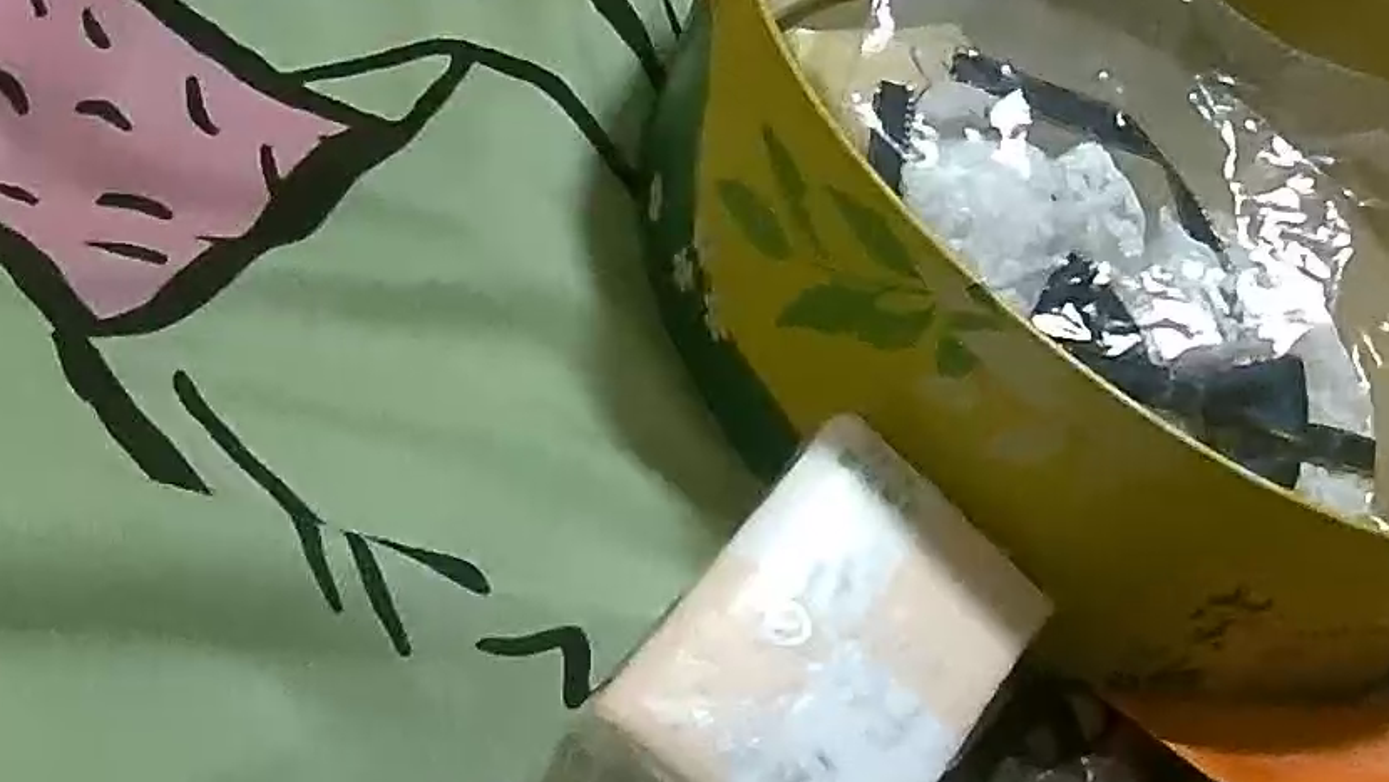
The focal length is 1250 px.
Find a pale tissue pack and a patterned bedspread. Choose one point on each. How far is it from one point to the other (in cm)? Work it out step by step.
Pale tissue pack: at (859, 625), depth ≈ 21.8 cm
Patterned bedspread: at (124, 421), depth ≈ 21.2 cm
Gap in the image plane ≈ 14.7 cm
Depth gap = 21.8 - 21.2 = 0.6 cm
Total distance = √(gap in the image plane² + depth gap²) = √(14.7² + 0.6²) = 14.7 cm
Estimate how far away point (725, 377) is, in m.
0.268
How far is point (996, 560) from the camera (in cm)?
23.5
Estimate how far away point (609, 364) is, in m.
0.270
